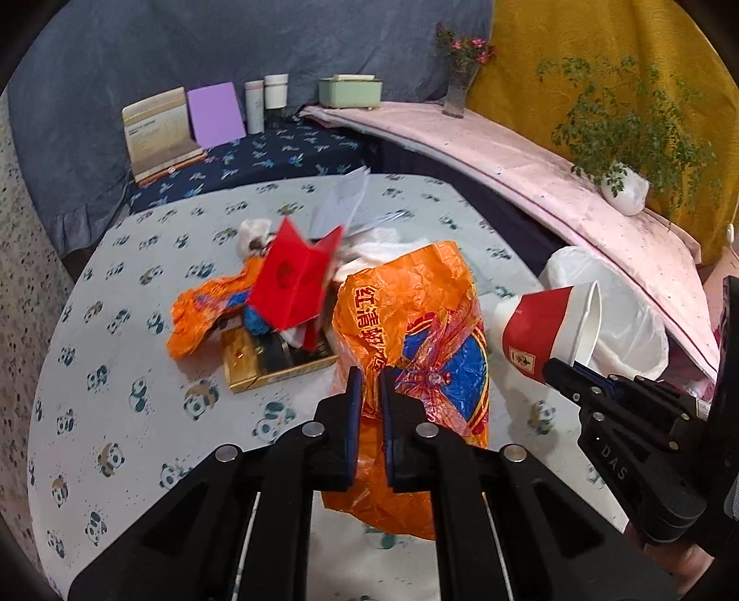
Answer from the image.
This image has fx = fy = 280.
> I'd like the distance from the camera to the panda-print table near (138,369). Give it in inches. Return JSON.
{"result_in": 7.7}
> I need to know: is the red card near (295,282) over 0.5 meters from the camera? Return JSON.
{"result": false}
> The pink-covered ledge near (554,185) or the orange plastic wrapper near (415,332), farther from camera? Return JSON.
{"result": "pink-covered ledge"}
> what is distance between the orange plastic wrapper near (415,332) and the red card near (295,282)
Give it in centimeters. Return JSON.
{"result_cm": 10.7}
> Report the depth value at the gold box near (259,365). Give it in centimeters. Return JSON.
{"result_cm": 20.8}
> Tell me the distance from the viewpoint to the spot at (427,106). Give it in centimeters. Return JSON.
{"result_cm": 99.3}
